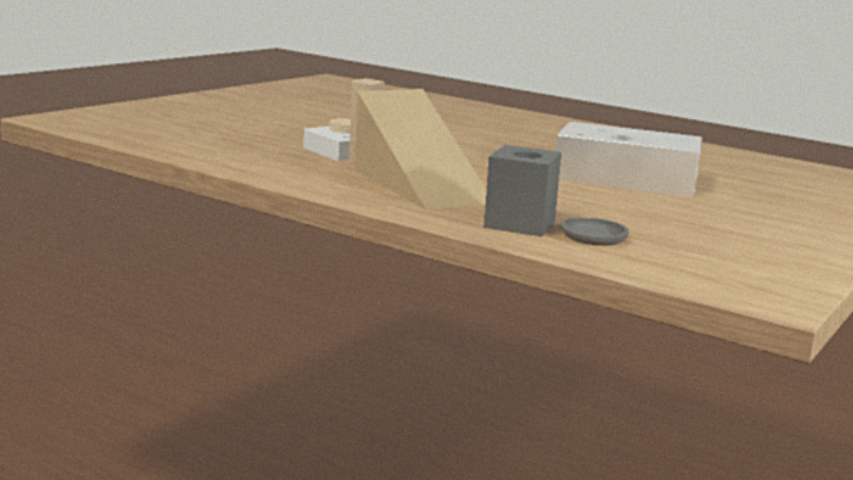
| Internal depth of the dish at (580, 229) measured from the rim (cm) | 0.8 |
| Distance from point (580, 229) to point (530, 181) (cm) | 8.0 |
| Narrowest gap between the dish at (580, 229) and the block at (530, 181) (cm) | 1.4 |
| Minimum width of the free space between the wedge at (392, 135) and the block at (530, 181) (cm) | 3.7 |
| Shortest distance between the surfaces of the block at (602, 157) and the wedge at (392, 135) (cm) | 12.7 |
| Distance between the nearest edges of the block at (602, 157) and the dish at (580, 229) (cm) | 18.1 |
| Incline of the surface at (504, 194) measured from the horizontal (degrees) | 90 |
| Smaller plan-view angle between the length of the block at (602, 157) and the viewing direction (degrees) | 74 |
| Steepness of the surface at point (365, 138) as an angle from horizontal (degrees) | 90 |
